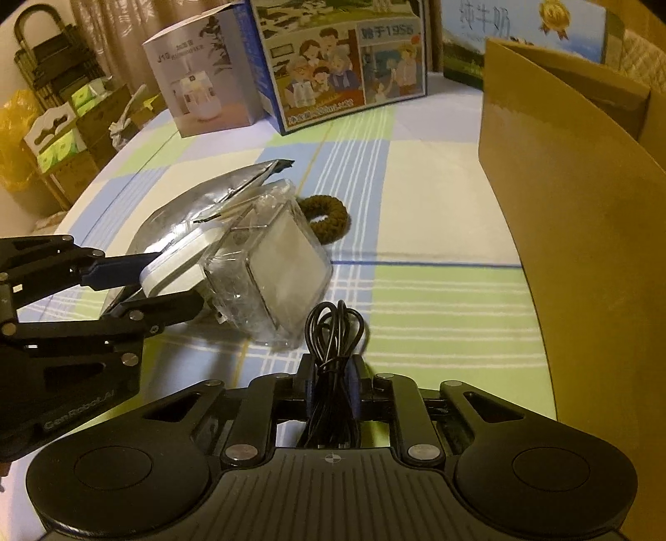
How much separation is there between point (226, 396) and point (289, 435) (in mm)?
68

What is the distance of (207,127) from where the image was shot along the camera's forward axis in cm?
40.1

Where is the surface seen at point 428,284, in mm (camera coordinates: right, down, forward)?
(63, -3, 200)

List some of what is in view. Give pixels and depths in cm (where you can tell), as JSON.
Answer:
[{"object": "silver foil pouch", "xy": [200, 204], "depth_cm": 20.5}, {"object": "humidifier box", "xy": [200, 79], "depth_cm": 33.1}, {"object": "open cardboard box", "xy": [583, 232], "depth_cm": 10.9}, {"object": "blue milk carton box", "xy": [341, 62], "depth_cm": 30.5}, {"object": "brown hair tie", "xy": [325, 217]}, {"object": "coiled black cable", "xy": [333, 333]}]

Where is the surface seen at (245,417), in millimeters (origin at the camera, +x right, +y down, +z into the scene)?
(-21, 32, 71)

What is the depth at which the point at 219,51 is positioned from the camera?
29.5 cm

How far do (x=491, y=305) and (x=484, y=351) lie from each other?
0.109 ft

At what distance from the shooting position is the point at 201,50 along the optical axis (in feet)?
0.958

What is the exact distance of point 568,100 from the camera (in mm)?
94

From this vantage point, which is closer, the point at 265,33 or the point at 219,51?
the point at 265,33

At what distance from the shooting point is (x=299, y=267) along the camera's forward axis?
190 millimetres

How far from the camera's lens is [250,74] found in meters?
0.342

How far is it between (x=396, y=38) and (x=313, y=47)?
4.47 inches

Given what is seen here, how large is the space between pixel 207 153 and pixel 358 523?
0.427 meters

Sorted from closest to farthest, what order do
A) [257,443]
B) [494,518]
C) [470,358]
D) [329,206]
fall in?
[494,518], [257,443], [470,358], [329,206]

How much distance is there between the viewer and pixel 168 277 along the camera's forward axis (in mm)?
162

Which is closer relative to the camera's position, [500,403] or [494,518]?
[494,518]

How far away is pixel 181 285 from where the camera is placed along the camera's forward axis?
0.163 metres
